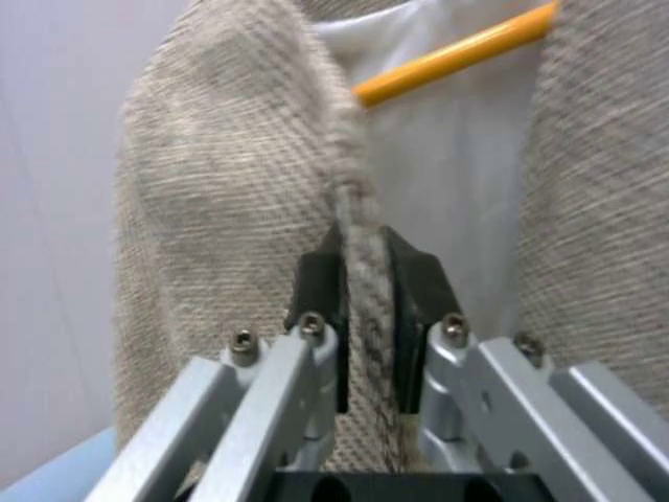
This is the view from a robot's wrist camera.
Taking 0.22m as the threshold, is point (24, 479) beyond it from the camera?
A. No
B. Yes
B.
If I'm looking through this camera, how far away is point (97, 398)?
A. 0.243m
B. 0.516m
B.
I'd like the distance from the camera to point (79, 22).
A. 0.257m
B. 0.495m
B.
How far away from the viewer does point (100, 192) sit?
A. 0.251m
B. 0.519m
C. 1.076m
B.
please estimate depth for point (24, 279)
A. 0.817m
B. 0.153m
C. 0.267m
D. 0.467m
D.
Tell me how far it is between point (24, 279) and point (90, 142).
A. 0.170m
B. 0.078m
A.
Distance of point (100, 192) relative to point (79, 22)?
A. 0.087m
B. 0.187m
B.
